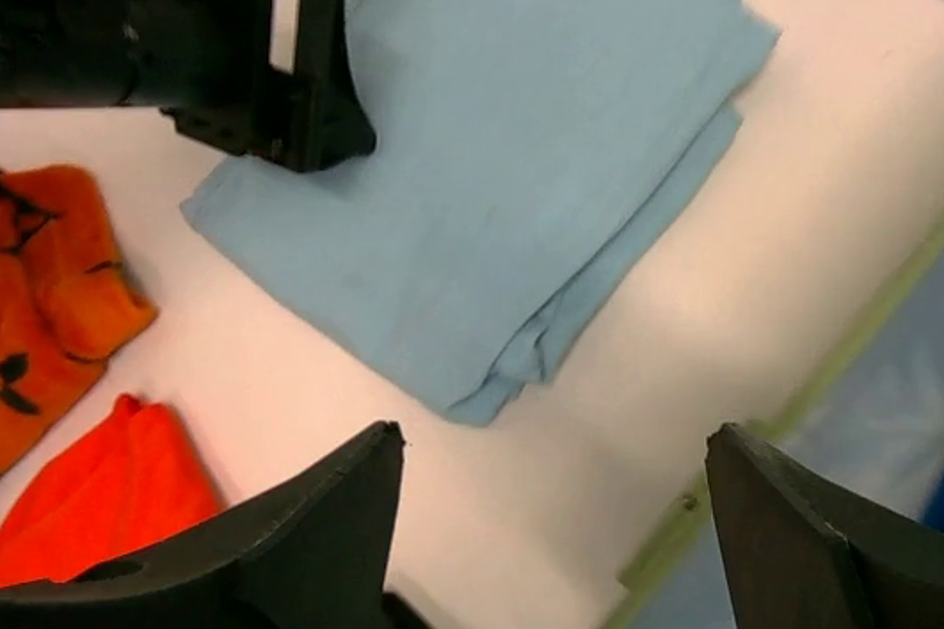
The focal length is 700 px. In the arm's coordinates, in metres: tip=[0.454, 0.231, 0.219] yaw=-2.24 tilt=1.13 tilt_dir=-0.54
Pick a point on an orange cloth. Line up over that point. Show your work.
Orange cloth: at (130, 487)
Going straight down, the gripper lands at: (679, 485)
Gap right in the picture ≈ -0.334 m
Gap up in the picture ≈ 0.003 m
Picture right, in the arm's axes = (cos(yaw), sin(yaw)) = (cos(-2.24), sin(-2.24)) = (-0.620, -0.784)
Picture up, in the arm's axes = (-sin(yaw), cos(yaw)) = (0.784, -0.620)
Move = gap right · picture right + gap up · picture up = -0.334 · (-0.620, -0.784) + 0.003 · (0.784, -0.620) = (0.209, 0.260) m
Goal = tip + move = (0.454, 0.231) + (0.209, 0.260) = (0.663, 0.491) m
Length of the move = √(0.209² + 0.260²) = 0.334 m
Lined up before moving (within 0.02 m)? 0.334 ≥ 0.02, so no
